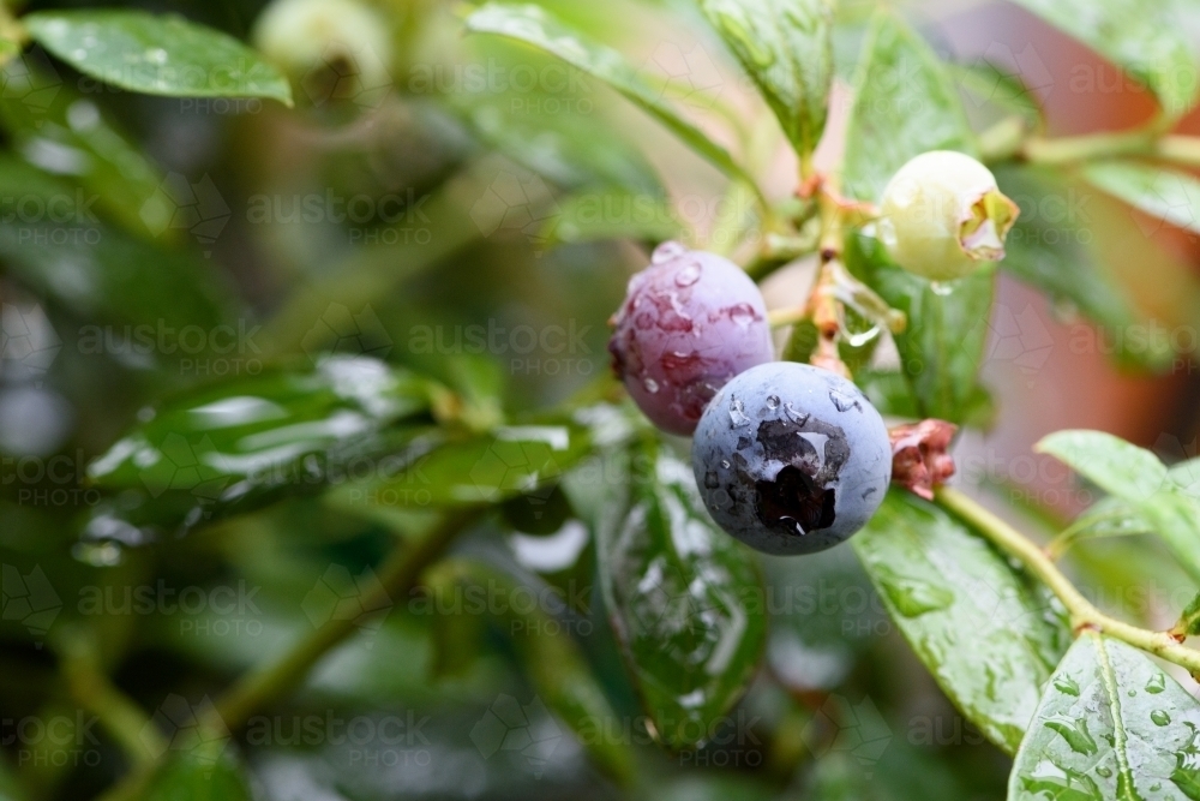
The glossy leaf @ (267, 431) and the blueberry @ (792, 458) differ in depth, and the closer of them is the blueberry.
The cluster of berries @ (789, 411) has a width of 3.2cm.
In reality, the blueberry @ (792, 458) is 1.4cm wide.
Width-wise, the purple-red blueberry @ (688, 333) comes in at 1.4cm.
